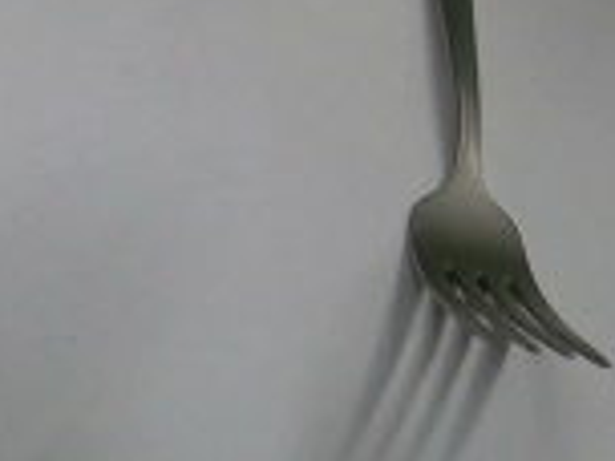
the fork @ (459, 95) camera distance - 216 millimetres.
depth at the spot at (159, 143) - 185 millimetres.
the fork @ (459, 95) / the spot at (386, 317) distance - 68 millimetres.
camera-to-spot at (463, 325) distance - 176 millimetres.
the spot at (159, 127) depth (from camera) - 189 millimetres.
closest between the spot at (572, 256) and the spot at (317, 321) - The spot at (317, 321).
